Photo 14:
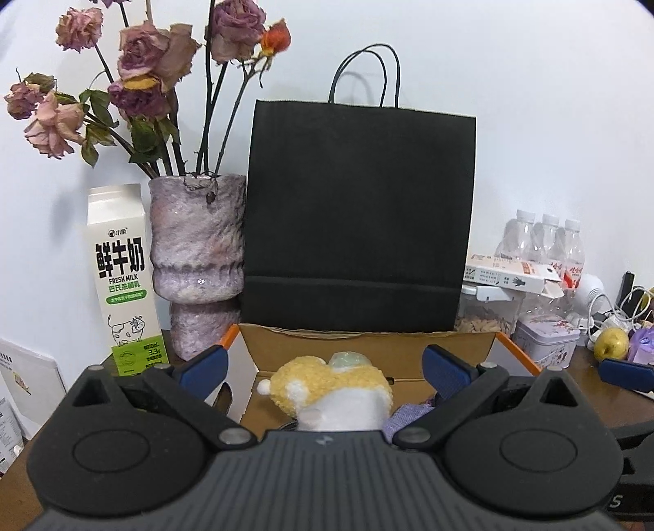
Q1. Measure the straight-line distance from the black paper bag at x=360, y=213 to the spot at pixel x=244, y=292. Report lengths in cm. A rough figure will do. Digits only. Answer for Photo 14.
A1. 16

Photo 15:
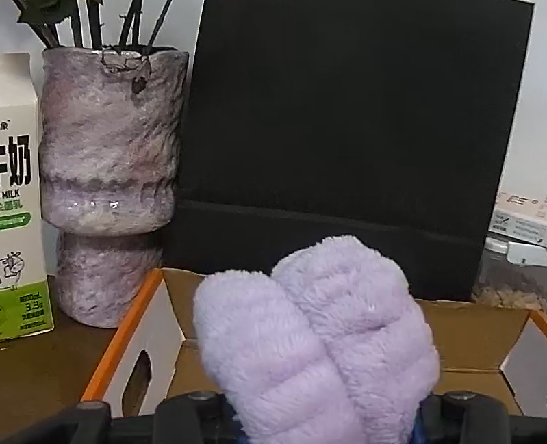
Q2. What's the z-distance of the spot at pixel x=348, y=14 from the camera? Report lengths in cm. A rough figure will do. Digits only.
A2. 35

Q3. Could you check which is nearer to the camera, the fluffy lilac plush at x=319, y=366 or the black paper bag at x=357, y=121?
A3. fluffy lilac plush

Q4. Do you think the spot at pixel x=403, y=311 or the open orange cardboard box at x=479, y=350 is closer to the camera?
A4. spot at pixel x=403, y=311

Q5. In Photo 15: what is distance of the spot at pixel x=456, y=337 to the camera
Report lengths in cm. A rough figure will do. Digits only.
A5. 41

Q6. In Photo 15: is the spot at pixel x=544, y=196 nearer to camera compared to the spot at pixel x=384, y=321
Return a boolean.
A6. false

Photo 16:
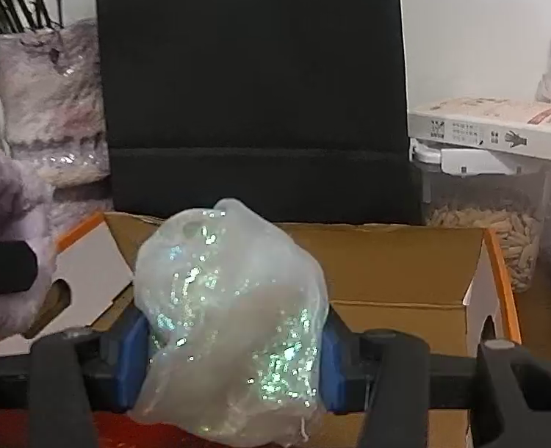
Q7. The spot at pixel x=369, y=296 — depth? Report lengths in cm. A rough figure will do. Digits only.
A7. 43

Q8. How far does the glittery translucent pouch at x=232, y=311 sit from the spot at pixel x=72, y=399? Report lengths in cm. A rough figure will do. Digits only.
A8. 5

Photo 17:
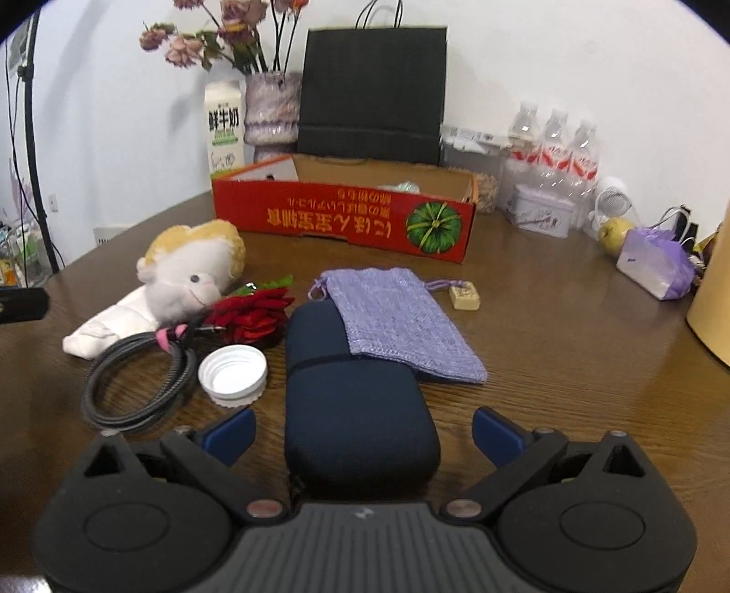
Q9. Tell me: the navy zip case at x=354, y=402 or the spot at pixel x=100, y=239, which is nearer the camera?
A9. navy zip case at x=354, y=402

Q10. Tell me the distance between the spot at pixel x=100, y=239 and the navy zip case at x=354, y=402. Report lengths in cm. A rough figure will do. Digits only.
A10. 135

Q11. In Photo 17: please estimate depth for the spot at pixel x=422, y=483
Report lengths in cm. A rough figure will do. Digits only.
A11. 14

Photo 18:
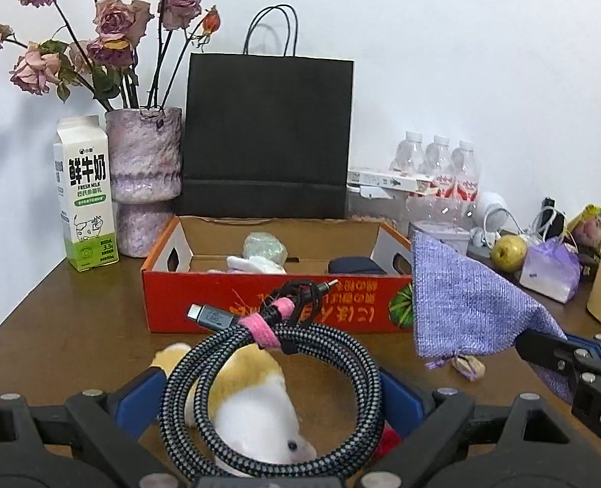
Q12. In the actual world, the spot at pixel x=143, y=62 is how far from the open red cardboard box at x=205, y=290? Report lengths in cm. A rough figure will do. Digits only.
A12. 47

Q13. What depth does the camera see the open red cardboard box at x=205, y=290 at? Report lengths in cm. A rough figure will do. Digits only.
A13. 36

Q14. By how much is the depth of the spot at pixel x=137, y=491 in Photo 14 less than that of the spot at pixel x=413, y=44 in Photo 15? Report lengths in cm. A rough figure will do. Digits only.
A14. 32

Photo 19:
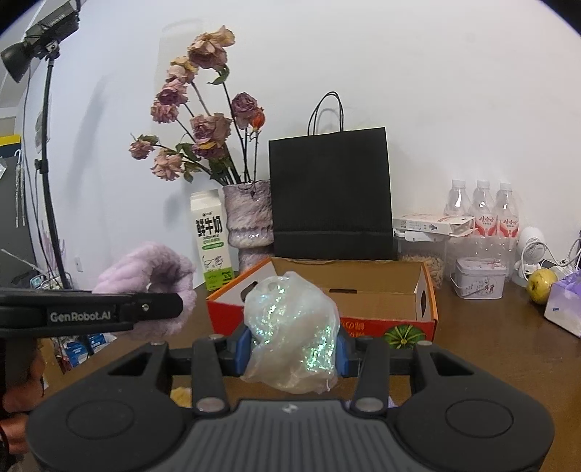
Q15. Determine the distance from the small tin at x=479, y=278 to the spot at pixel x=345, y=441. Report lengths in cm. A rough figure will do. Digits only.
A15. 51

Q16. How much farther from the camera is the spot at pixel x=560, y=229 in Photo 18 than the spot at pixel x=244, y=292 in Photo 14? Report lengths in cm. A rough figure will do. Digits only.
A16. 42

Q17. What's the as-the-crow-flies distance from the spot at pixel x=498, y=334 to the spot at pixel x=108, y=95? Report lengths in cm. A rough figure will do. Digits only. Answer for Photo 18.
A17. 57

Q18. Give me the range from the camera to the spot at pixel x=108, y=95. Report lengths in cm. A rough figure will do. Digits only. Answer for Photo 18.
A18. 48

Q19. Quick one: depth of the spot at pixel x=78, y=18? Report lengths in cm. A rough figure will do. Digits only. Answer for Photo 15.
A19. 35

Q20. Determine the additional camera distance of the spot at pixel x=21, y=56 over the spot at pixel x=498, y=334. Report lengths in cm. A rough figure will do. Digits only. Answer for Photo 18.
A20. 16

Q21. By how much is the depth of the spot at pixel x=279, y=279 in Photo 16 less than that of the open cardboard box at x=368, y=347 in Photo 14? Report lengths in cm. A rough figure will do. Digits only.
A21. 22

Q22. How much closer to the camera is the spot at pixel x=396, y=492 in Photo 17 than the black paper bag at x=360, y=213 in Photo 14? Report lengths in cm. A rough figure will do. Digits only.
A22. 18

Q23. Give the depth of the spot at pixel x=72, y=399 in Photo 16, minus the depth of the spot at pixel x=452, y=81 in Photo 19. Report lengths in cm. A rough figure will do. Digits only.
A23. -35

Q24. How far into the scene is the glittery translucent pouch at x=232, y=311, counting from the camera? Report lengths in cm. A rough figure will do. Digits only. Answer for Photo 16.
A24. 12

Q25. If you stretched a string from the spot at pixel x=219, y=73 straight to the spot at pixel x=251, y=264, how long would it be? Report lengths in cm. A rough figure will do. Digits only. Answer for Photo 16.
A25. 31

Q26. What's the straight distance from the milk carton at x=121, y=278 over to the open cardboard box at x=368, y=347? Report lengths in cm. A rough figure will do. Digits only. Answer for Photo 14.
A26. 30

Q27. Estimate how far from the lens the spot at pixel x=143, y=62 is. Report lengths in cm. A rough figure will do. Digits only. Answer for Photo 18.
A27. 58

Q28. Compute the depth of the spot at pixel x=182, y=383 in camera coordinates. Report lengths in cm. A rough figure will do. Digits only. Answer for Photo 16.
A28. 11

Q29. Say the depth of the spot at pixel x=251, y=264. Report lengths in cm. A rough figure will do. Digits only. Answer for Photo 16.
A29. 12

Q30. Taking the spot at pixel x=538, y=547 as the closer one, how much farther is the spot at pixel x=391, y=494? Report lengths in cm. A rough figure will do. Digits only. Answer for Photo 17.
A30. 9

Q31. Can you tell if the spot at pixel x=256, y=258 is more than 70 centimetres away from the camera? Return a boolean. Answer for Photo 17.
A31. false

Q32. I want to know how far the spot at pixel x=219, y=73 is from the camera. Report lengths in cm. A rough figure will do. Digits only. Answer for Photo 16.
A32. 41

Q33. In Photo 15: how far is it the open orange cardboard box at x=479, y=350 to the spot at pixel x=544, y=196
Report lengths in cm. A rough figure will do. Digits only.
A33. 21

